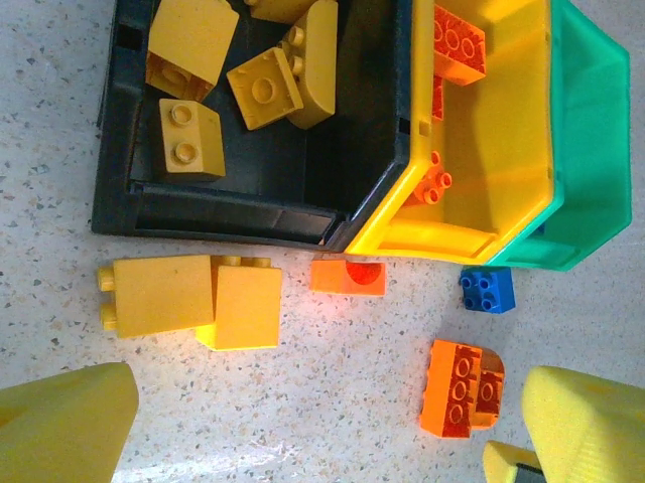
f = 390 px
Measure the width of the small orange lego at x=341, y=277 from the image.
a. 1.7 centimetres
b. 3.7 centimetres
a
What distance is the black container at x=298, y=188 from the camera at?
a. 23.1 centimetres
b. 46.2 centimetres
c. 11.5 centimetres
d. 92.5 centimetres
a
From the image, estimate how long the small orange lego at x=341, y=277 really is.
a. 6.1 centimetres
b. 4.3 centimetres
b
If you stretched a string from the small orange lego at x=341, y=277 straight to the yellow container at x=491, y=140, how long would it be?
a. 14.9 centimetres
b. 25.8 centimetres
a
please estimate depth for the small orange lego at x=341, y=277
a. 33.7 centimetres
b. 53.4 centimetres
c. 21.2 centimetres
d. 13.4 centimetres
c
